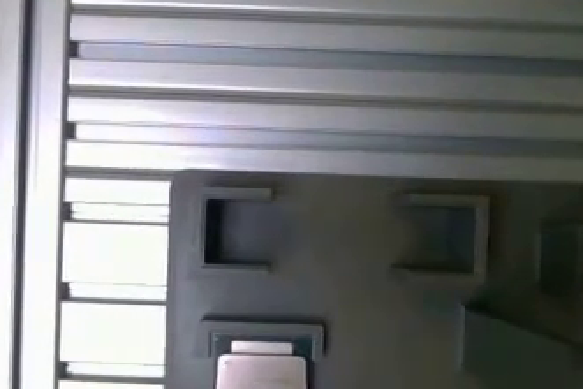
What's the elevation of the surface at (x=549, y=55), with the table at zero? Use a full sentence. The surface at (x=549, y=55) is 0.0 cm above the table.
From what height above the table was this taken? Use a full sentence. The lens's height over the table is 34.3 cm.
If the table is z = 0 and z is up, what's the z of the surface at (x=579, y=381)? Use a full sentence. Relative to the table, the height of the surface at (x=579, y=381) is 13.6 cm.
